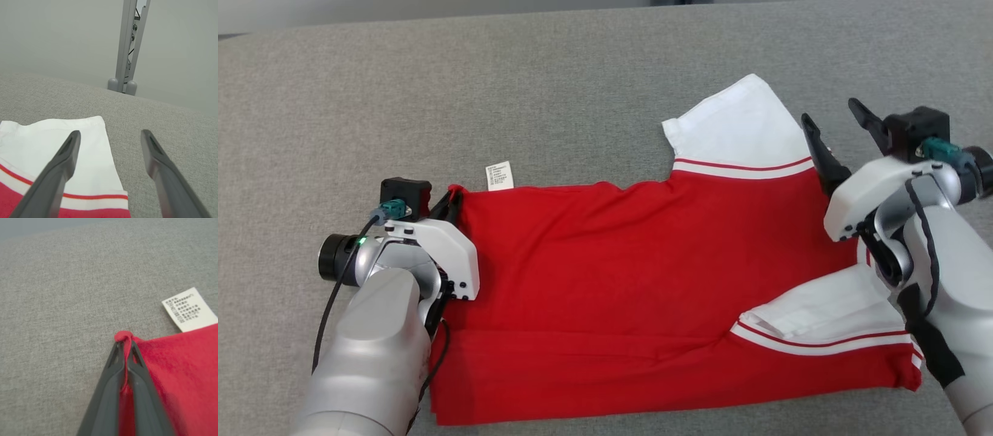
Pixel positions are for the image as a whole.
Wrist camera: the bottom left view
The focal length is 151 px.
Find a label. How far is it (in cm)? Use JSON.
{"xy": [190, 309], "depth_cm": 10.6}
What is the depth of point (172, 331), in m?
0.103
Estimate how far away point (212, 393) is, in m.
0.078
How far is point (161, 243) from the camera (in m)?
0.160
